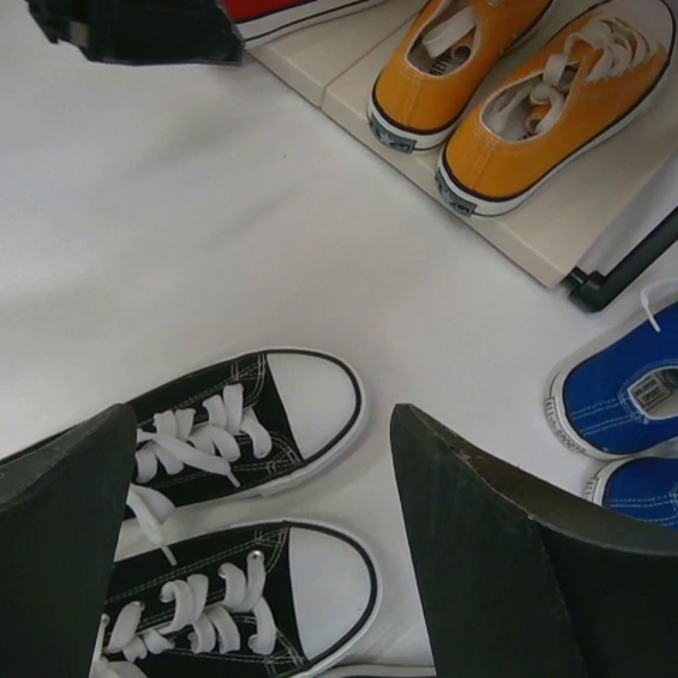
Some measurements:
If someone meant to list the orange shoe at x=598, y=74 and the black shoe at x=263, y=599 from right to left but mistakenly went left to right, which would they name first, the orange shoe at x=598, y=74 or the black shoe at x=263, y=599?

the black shoe

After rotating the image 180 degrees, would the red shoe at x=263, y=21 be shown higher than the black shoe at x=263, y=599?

no

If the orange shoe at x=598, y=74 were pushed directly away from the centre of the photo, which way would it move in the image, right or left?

right

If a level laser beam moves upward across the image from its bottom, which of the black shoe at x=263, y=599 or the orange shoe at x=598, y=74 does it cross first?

the black shoe

